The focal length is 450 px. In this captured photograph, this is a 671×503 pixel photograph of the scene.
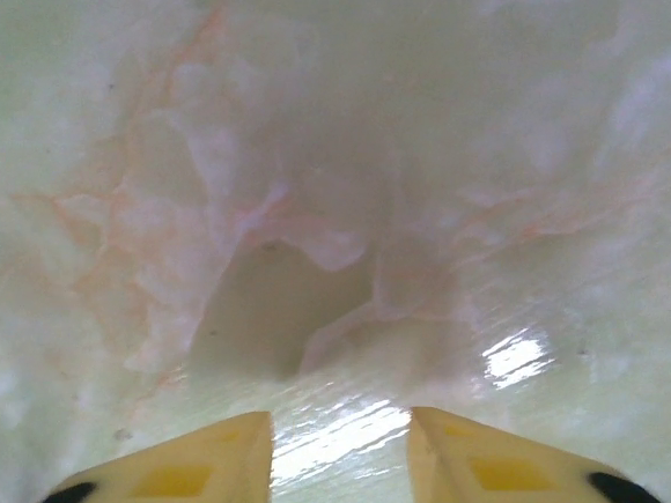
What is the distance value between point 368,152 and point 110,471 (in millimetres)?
74

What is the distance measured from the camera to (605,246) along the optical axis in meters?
0.098

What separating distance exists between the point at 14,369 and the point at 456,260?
11.0 centimetres

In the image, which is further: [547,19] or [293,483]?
[293,483]

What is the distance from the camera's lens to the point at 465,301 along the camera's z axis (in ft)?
0.334

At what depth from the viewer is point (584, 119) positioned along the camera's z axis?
9.3cm

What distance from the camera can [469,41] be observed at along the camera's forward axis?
0.299ft

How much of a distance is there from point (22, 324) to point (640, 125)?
0.146 m

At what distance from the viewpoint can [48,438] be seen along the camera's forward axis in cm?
11.3

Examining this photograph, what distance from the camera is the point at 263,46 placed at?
0.093 metres

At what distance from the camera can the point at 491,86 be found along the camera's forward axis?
0.304ft

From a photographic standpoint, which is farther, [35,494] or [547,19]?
[35,494]

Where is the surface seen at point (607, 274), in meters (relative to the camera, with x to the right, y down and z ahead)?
(0.060, 0.005, 0.099)

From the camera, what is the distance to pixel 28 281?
0.344 feet

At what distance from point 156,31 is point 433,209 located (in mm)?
69

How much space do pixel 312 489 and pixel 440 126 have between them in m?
0.093

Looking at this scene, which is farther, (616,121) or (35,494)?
(35,494)

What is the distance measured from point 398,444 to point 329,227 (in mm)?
56

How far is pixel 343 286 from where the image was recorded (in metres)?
0.102

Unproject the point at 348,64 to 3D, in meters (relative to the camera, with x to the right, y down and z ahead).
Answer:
(0.003, -0.039, 0.093)

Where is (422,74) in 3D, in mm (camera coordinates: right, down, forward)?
(18, -36, 93)
